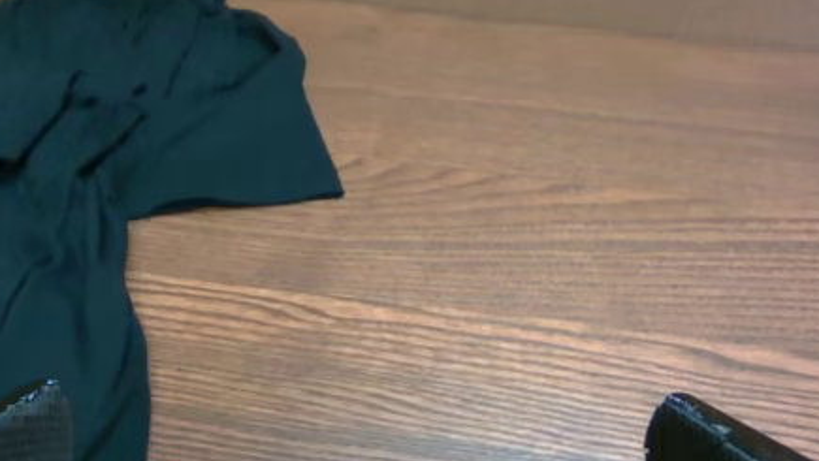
side offset from the gripper to the garment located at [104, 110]:
left 169 mm
fingertip plane to the garment:
310 mm
